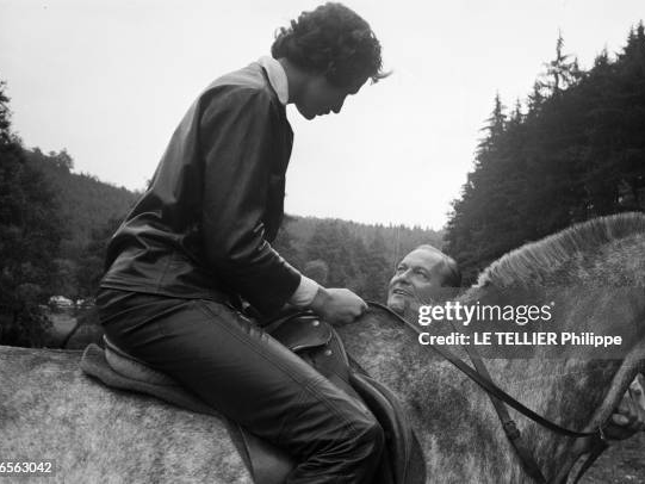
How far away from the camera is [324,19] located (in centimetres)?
229

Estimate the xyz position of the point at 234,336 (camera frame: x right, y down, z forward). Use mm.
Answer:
(-385, 415, 2046)

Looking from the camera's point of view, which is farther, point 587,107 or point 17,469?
point 587,107

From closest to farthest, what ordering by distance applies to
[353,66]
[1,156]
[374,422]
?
[374,422]
[353,66]
[1,156]

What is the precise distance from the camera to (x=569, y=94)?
33357 millimetres

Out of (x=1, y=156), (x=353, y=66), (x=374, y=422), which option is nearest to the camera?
(x=374, y=422)

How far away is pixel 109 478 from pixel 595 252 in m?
3.18

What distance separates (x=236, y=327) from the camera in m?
2.08

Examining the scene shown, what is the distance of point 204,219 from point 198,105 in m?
0.53

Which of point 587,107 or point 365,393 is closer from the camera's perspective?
point 365,393

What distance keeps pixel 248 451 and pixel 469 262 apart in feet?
110

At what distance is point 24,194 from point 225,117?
3148 centimetres

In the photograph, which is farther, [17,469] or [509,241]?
[509,241]

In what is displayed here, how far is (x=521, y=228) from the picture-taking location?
31724 millimetres

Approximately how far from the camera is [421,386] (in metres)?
2.61

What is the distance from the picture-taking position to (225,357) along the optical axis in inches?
79.2

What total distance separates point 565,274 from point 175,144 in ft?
8.30

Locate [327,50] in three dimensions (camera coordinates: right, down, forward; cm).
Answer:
(2, -95, 230)

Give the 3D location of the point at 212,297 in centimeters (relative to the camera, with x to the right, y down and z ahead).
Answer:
(-51, 26, 216)

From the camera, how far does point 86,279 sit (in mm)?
45636

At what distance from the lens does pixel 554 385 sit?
2.81 meters

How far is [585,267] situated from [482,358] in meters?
0.97

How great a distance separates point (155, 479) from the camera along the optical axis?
7.08 ft
